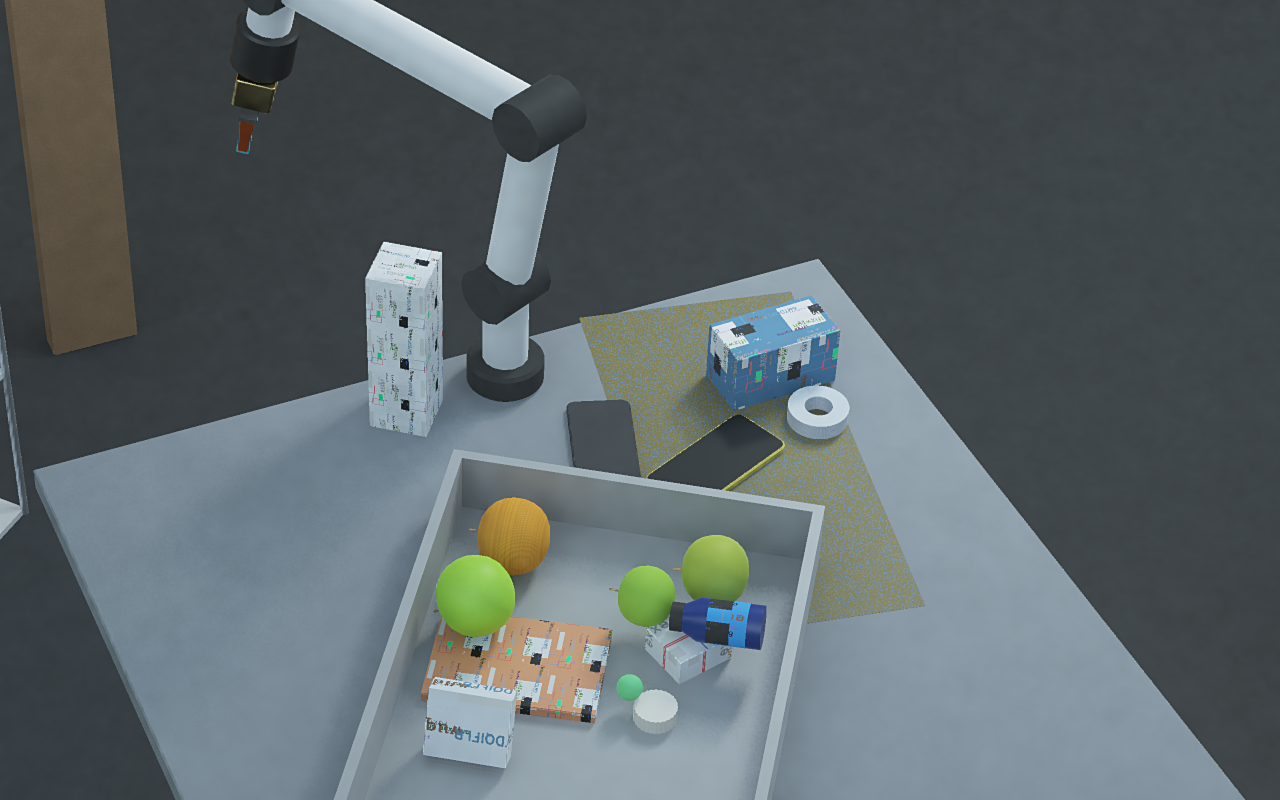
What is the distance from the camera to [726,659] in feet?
9.996

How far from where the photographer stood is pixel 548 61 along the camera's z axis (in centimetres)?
525.9

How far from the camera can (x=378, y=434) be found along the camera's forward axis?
328.9 cm

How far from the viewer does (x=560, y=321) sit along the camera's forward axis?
472.9cm

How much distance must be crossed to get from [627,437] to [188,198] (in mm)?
1836

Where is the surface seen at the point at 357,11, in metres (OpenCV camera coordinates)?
(-0.306, -0.421, 3.220)

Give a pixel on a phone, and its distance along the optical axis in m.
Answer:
(603, 437), 3.287 m

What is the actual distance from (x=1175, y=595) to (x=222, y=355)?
1508 mm

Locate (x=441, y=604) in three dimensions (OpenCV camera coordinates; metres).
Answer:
(-0.201, 0.207, 3.007)

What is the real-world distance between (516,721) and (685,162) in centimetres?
221.0

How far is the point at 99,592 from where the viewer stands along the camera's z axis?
10.144 feet

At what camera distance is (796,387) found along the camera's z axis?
11.030ft

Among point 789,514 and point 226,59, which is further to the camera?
point 226,59

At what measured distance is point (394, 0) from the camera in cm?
538.3

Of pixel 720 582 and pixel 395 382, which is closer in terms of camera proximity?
pixel 720 582

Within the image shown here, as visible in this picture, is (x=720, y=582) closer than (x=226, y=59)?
Yes

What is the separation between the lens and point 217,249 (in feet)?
15.852

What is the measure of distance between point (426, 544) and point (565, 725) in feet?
0.799
